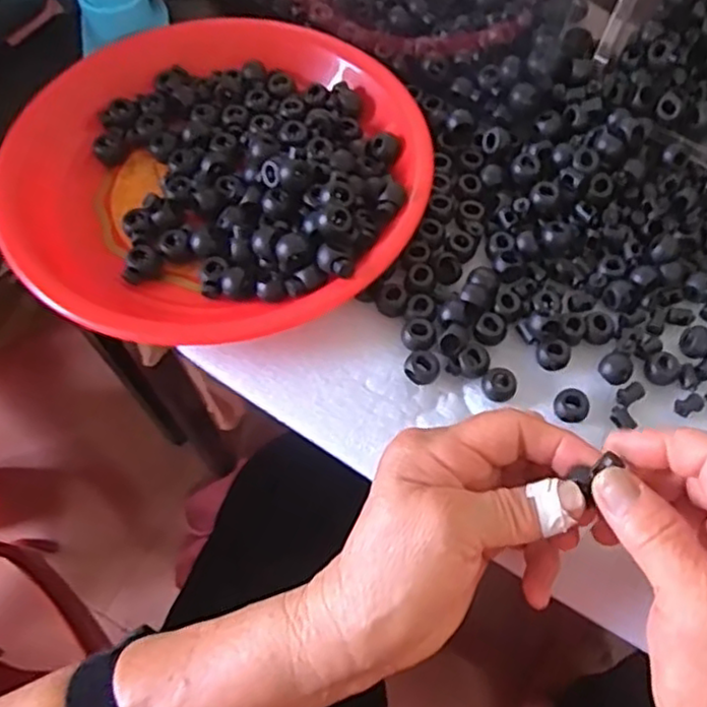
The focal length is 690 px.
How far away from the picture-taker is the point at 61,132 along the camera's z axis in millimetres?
423

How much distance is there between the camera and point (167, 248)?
0.388 m

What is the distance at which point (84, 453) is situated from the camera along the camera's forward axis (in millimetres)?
1098

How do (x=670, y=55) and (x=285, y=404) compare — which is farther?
(x=670, y=55)

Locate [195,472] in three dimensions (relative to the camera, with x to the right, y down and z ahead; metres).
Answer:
(-0.235, 0.187, 1.110)

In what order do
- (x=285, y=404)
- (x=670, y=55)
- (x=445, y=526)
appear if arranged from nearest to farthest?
1. (x=445, y=526)
2. (x=285, y=404)
3. (x=670, y=55)

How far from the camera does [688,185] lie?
15.51 inches

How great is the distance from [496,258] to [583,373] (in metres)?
0.079

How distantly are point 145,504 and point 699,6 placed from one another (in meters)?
0.973

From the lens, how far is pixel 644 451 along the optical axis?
264mm

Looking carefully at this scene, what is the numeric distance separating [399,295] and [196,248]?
111mm

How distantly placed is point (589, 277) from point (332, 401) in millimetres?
158

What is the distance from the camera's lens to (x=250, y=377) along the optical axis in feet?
1.183

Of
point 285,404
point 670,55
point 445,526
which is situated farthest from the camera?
point 670,55

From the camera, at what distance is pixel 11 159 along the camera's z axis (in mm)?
404

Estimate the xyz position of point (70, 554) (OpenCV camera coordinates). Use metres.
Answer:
(-0.403, 0.296, 1.069)

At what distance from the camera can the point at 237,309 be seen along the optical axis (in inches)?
14.51

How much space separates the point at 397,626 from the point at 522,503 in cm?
6.9

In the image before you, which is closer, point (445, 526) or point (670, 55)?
point (445, 526)

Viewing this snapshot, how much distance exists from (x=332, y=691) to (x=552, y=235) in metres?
0.253

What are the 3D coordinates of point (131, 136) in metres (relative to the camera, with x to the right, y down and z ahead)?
(-0.126, -0.126, 0.431)

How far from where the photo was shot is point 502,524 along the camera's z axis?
267 mm
